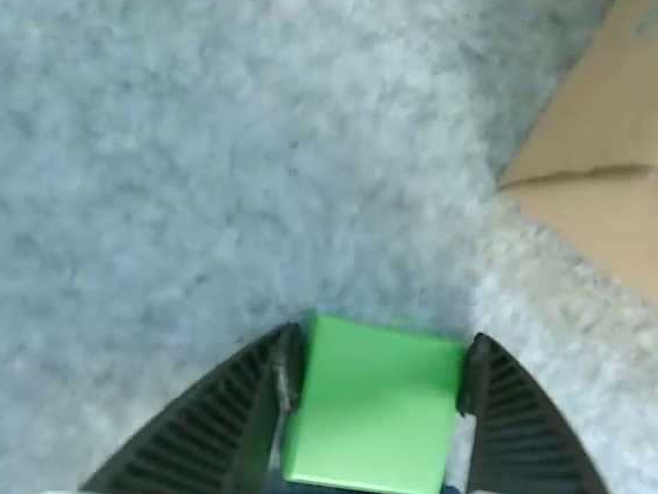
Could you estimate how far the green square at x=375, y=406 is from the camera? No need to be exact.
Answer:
It's about 10 cm away.
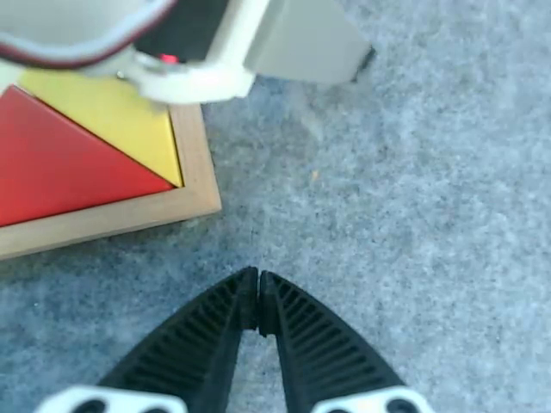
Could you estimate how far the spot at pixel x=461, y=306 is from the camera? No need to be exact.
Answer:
It's about 14 cm away.
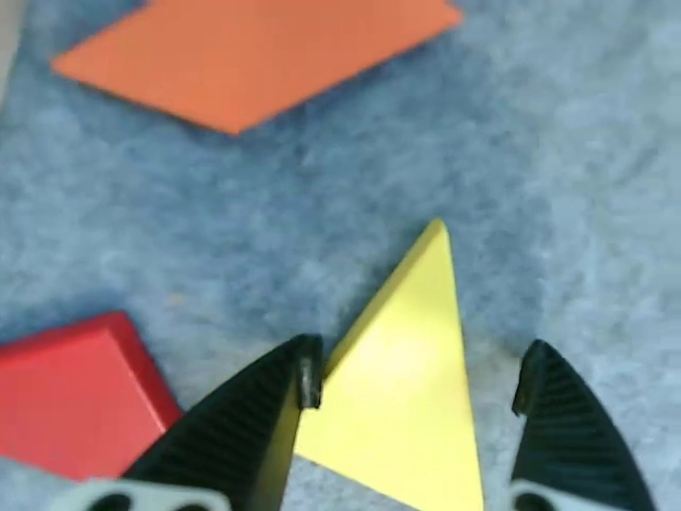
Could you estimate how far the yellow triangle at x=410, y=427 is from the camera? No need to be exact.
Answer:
It's about 13 cm away.
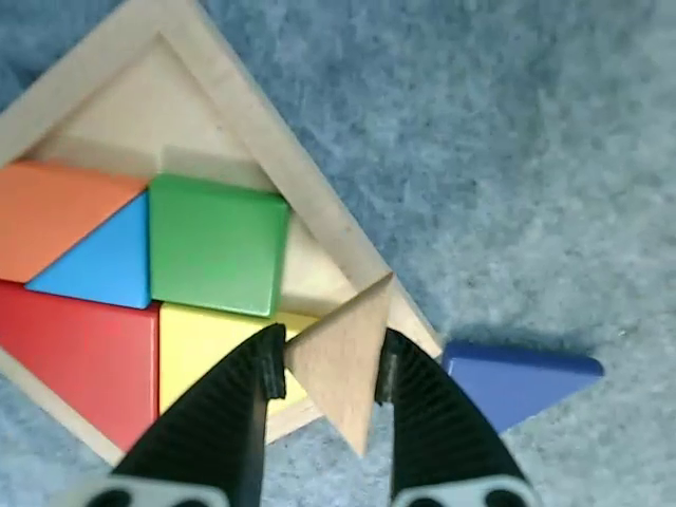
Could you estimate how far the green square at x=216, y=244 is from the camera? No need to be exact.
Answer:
It's about 13 cm away.
